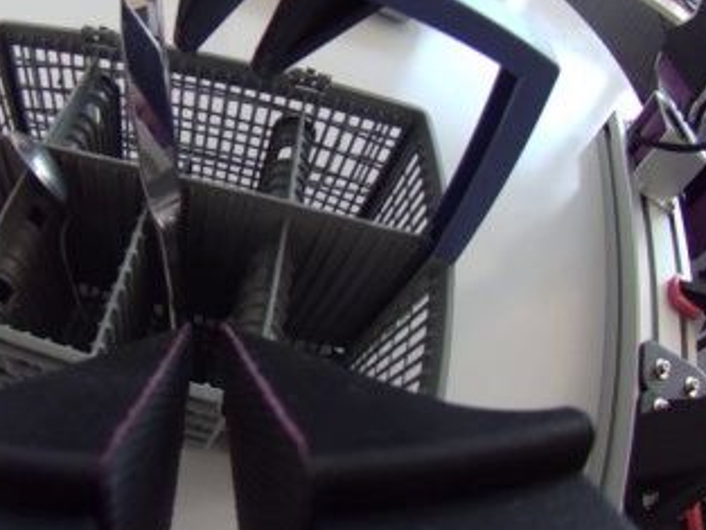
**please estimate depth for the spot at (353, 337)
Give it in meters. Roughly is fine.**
Roughly 0.26 meters.

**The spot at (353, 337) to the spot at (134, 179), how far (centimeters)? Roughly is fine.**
I get 14 centimeters.

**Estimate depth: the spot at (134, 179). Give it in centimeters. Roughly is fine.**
Around 18 centimeters.

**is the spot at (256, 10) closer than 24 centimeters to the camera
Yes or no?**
no

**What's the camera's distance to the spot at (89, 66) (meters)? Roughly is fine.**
Approximately 0.20 meters.

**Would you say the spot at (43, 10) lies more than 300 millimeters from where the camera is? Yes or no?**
yes

